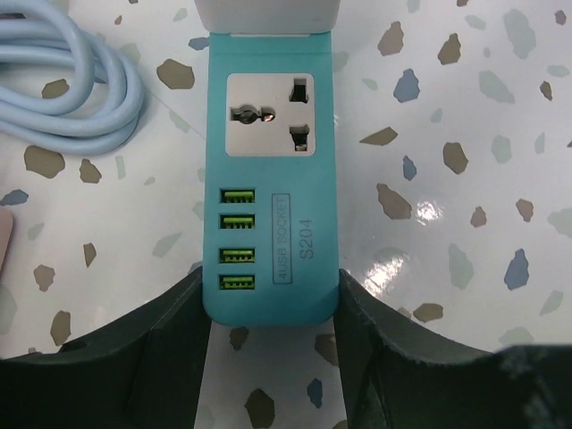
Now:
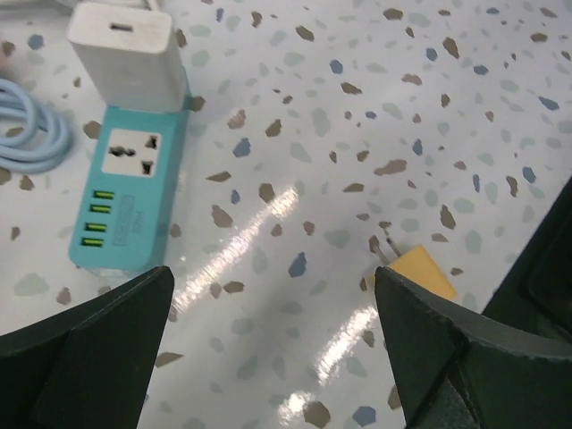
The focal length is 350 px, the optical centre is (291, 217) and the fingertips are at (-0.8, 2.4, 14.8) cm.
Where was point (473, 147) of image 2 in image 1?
out of view
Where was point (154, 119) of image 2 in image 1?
[293, 48]
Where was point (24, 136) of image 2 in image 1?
[75, 95]
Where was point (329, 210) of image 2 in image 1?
[553, 179]
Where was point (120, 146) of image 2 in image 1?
[247, 104]
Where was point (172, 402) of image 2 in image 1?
out of view
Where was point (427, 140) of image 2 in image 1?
out of view
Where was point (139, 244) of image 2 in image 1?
[315, 278]
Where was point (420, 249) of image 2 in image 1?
out of view
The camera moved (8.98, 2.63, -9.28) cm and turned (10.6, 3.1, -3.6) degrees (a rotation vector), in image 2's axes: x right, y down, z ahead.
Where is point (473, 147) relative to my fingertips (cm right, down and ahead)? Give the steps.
In image 1: out of view, so can't triangulate
Depth ≈ 30.8 cm
Right of the camera ≈ 16.2 cm
Down from the camera ≈ -6.3 cm
Offset = (right, down, depth) - fingertips = (16.2, -6.3, 30.8) - (-0.8, 2.4, 14.8) = (17.0, -8.7, 16.0) cm
If I closed now, would that point be between the fingertips? no
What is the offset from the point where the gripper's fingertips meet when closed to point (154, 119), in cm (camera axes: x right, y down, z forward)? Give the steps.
In image 1: (293, 48)
Lens distortion: small
Corrected for the turn = (293, 48) rotated by (-10.6, -3.1, 3.6) degrees = (282, 122)
Shift in x = 282 - 154 = 128 px
Pixels from centre = 282 - 291 = -9 px
Depth = (focal length · move right - pixels from centre · move ahead) / shift = (350 · 8.98 - (-9) · (-9.28)) / 128 = (3143 - 83.52) / 128 = 3059.48 / 128 = 23.9 cm
Right of the camera ≈ -9.5 cm
Down from the camera ≈ -6.8 cm
Offset = (right, down, depth) - fingertips = (-9.5, -6.8, 23.9) - (-0.8, 2.4, 14.8) = (-8.7, -9.2, 9.1) cm
If I closed now, would that point be between the fingertips? no
